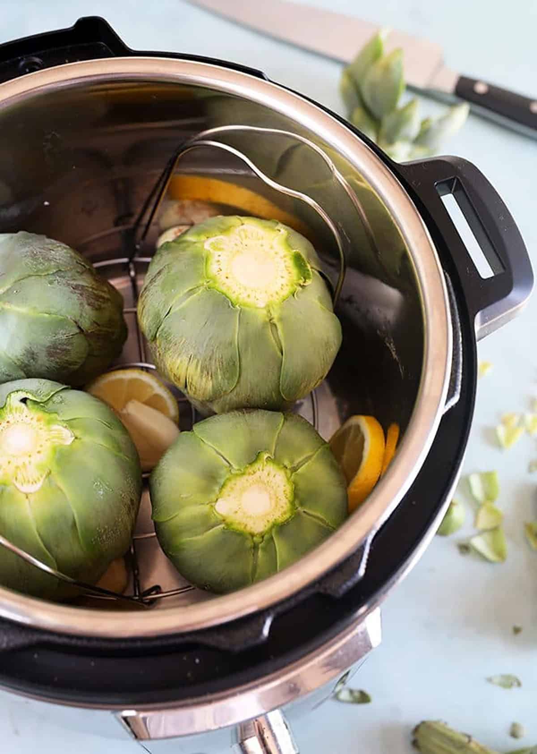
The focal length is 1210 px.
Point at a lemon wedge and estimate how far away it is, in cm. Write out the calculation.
Location: (360, 455)
Opposite edges: (354, 509), (360, 415)
Span in pixels = sqrt((360 - 354)**2 + (509 - 415)**2) = 94 px
Physical span ~ 4.5 cm
Distance = focal length * physical span / span in pixels = 1210 * 4.5 / 94 = 57.9 cm
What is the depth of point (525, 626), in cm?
65.5
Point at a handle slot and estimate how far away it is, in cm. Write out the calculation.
Location: (470, 228)
Opposite edges: (445, 181), (493, 275)
Span in pixels = sqrt((493 - 445)**2 + (275 - 181)**2) = 106 px
Physical span ~ 4.8 cm
Distance = focal length * physical span / span in pixels = 1210 * 4.8 / 106 = 54.8 cm
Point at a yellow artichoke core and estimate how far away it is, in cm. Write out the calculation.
Location: (255, 265)
Opposite edges: (207, 254), (310, 277)
Span in pixels = sqrt((310 - 207)**2 + (277 - 254)**2) = 106 px
Physical span ~ 4.8 cm
Distance = focal length * physical span / span in pixels = 1210 * 4.8 / 106 = 54.8 cm
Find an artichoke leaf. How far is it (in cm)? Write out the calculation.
Location: (201, 345)
Opposite edges: (200, 400), (201, 290)
Span in pixels = sqrt((201 - 200)**2 + (400 - 290)**2) = 110 px
Physical span ~ 5.0 cm
Distance = focal length * physical span / span in pixels = 1210 * 5.0 / 110 = 55.0 cm
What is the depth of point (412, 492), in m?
0.481
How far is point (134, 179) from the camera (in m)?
0.636
